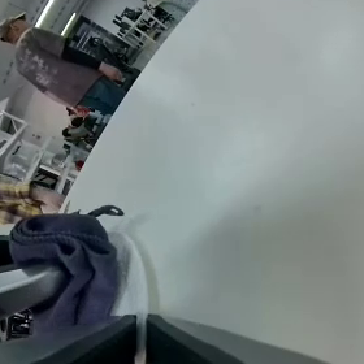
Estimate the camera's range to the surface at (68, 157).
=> Close to 2.8 m.
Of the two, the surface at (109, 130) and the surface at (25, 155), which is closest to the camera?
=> The closer one is the surface at (109, 130).
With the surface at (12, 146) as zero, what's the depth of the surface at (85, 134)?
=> Roughly 1.2 m farther from the camera.
